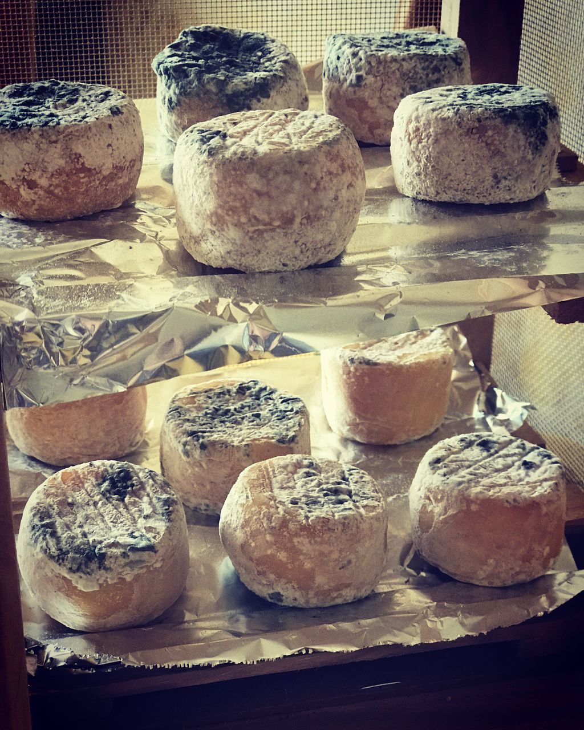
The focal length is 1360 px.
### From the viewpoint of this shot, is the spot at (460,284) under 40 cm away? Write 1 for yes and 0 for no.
0

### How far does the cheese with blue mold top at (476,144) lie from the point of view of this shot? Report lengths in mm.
672 mm.

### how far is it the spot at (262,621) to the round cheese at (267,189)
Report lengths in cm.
21.2 cm.

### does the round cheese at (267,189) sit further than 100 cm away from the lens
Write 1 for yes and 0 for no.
0

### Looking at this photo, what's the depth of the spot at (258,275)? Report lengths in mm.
626 mm.

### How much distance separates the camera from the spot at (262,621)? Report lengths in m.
0.666 m.

